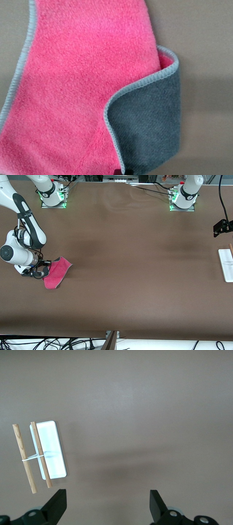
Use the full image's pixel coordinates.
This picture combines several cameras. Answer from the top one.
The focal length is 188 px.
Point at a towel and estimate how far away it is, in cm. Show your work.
Position in the image: (82, 97)
Edges: (6, 98), (180, 98)
Apparent size = 180 - 6 = 174 px
Actual size ≈ 15.6 cm
Distance = focal length · actual size / apparent size = 188 · 15.6 / 174 = 16.9 cm
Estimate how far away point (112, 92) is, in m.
0.16
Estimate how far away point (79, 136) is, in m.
0.18
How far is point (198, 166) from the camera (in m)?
0.18
